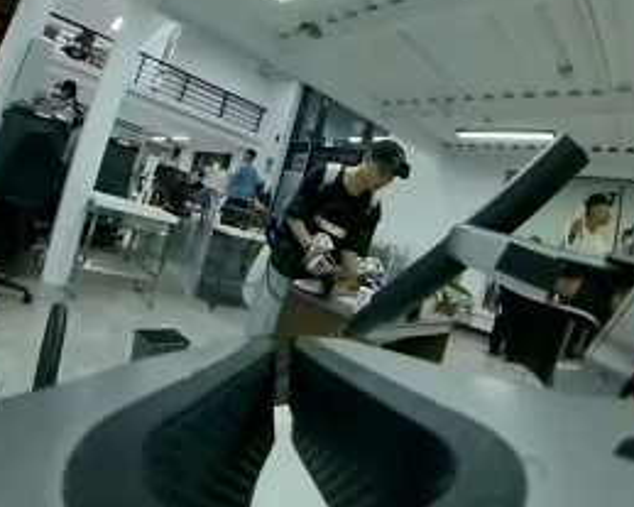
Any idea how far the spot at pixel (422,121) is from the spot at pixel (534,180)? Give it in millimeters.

Approx. 5178 millimeters.

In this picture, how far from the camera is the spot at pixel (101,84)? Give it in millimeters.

Approx. 2481 millimeters.

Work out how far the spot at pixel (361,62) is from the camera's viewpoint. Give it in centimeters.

Approx. 376.7 centimeters.

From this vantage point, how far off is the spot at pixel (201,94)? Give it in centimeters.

Approx. 557.8 centimeters.

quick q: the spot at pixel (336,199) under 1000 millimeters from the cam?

No.

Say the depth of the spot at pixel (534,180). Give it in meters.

Approx. 0.226 meters.

